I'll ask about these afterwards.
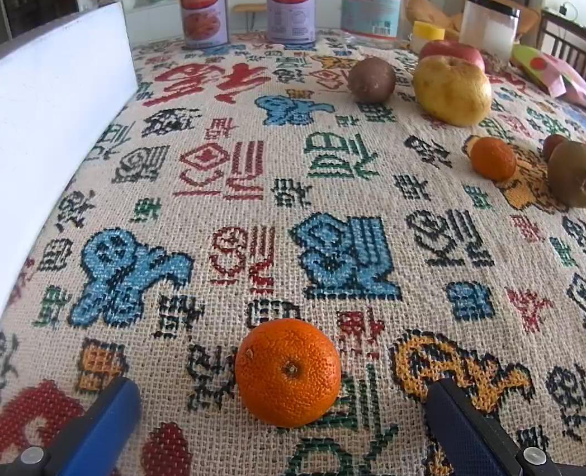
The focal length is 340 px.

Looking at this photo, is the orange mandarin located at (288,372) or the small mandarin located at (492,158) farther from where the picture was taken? The small mandarin is the farther one.
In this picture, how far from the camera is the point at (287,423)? Estimated at 0.088 metres.
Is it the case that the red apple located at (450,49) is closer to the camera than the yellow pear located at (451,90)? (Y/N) N
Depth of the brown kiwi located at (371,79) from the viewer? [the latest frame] 0.234 metres from the camera.
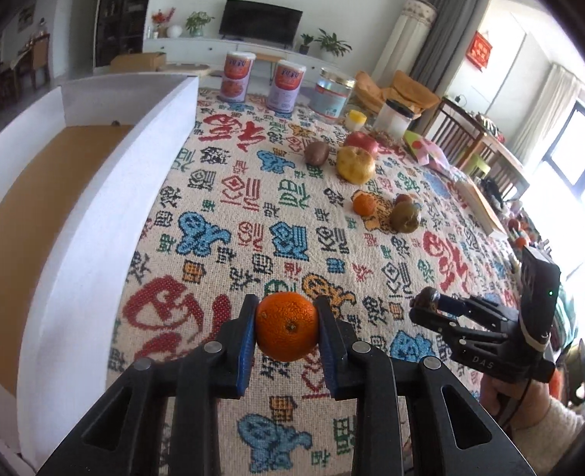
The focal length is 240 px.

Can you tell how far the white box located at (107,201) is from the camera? The depth is 0.131 metres.
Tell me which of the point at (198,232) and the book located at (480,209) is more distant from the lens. The book located at (480,209) is deeper.
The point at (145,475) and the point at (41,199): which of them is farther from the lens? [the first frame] The point at (41,199) is farther.
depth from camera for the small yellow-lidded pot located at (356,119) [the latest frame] Roughly 0.516 metres.
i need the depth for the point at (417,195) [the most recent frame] Close to 0.440 metres.
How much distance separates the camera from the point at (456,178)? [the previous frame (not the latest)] About 0.195 metres from the camera.
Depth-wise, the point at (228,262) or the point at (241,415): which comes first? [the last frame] It's the point at (241,415).
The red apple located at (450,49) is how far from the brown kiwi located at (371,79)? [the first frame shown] Around 0.110 metres.
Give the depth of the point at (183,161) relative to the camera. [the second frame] Somewhere near 0.297 metres.
